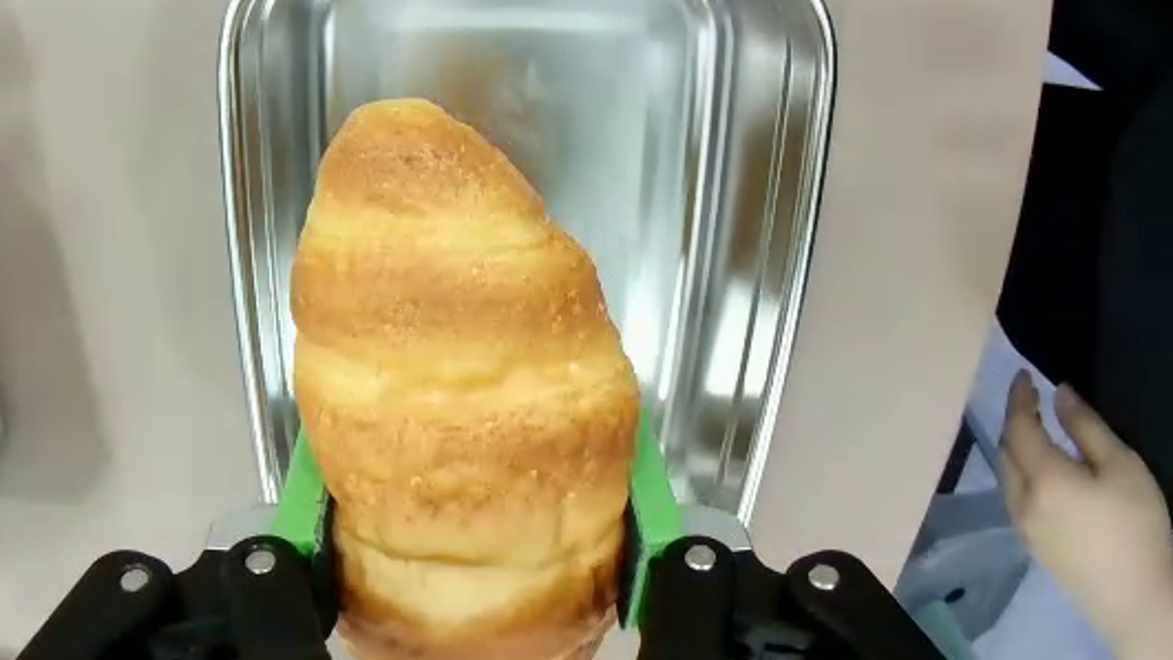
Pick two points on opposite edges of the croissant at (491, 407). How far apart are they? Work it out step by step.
Physical size ≈ 5.0 cm
Endpoints: (307, 445), (636, 378)
Size in pixels = √((636 - 307)² + (445 - 378)²) = 336 px
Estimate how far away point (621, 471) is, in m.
0.11
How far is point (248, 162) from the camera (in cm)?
16.5
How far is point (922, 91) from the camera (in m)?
0.21
